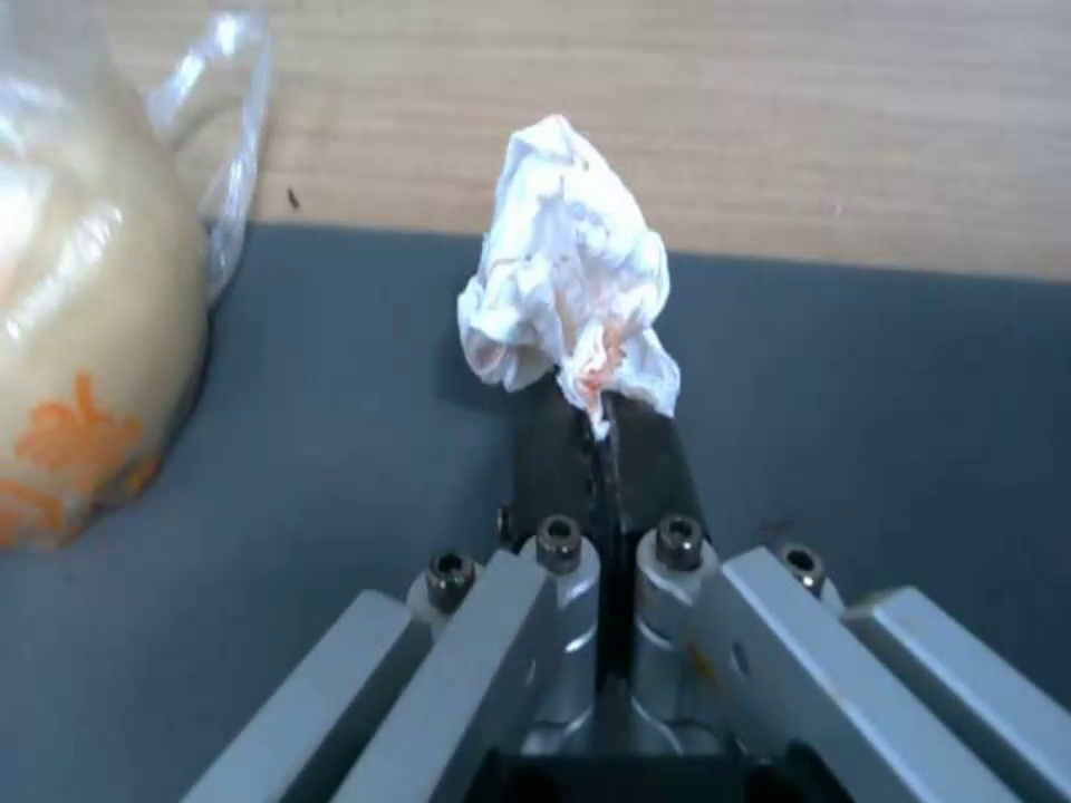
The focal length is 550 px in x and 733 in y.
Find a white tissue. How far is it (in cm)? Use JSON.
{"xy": [567, 291], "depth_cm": 11.7}
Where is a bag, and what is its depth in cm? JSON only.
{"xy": [113, 271], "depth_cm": 10.5}
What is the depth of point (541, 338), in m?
0.117
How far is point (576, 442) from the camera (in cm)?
11.3
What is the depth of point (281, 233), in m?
0.153
